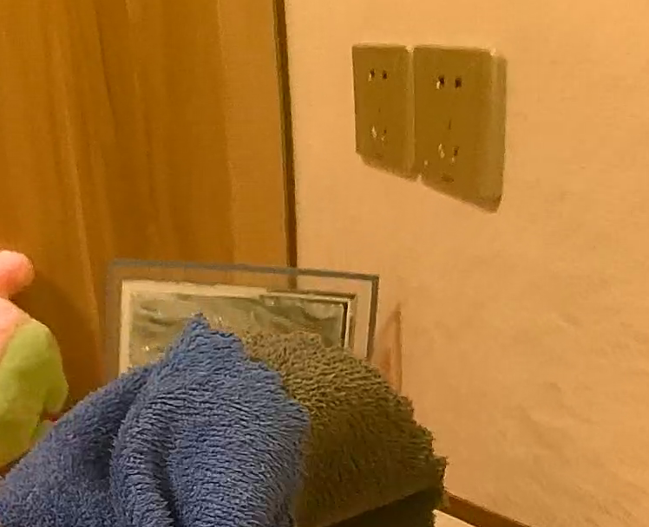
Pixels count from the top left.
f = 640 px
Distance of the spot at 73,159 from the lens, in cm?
54.2 cm.
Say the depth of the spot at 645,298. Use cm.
26.7 cm.
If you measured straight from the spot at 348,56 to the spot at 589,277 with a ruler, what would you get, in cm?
27.7 cm.
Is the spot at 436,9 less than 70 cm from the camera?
Yes.
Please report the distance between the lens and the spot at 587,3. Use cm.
26.9 cm.
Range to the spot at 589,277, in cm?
30.1 cm.
